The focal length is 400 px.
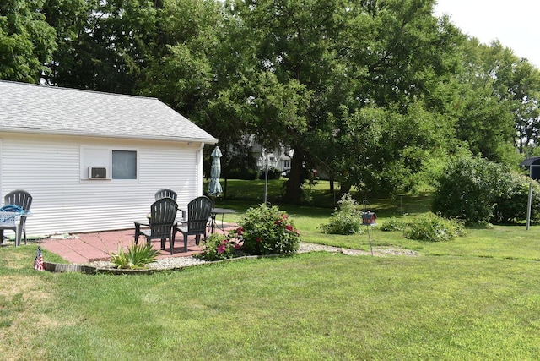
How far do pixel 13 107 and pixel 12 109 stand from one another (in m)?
0.16

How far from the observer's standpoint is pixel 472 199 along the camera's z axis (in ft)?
46.0

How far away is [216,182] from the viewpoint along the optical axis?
12.1 meters

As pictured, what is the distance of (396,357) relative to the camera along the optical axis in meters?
3.44

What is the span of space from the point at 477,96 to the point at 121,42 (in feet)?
89.3

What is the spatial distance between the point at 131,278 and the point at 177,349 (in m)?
2.74

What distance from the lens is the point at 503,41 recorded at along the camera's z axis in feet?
152

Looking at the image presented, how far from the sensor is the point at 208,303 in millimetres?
4848

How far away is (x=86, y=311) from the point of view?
14.7 ft

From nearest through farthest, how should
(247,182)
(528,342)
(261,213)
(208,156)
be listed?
1. (528,342)
2. (261,213)
3. (208,156)
4. (247,182)

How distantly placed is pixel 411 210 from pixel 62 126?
698 inches

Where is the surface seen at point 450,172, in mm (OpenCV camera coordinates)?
(6603, -308, 14617)

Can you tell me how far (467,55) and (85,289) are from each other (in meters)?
47.3

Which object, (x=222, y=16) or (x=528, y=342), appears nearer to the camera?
(x=528, y=342)

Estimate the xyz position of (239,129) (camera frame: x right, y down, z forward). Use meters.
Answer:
(-1.75, -2.88, 22.78)

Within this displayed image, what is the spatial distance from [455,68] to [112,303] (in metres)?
24.8

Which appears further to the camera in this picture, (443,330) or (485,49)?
(485,49)

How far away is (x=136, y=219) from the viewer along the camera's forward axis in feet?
37.2

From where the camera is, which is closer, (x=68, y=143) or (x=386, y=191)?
(x=68, y=143)

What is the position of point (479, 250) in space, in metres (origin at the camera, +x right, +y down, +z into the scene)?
(4.73, 1.58, 9.03)

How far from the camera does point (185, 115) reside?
23.1 m

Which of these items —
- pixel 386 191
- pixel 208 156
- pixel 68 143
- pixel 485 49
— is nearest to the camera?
pixel 68 143

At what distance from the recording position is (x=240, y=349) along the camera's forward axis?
3566 millimetres
